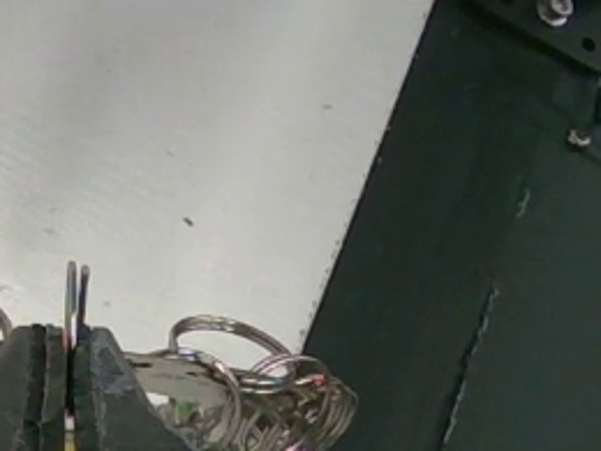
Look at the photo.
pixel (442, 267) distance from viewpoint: 39.6 centimetres.
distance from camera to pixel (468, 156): 41.4 centimetres.
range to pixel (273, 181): 37.5 centimetres.
